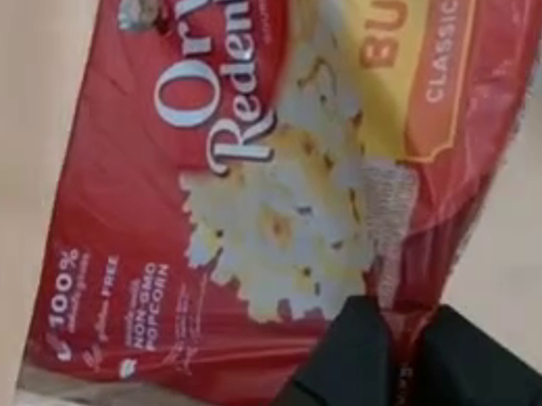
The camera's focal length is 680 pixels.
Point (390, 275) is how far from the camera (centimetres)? approx. 9.8cm
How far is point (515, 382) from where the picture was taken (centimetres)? approx. 7.2cm
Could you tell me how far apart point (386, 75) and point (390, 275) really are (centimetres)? approx. 3.2cm
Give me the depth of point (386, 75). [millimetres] approx. 106mm
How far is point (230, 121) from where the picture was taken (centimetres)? approx. 13.1cm
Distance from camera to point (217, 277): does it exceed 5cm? yes
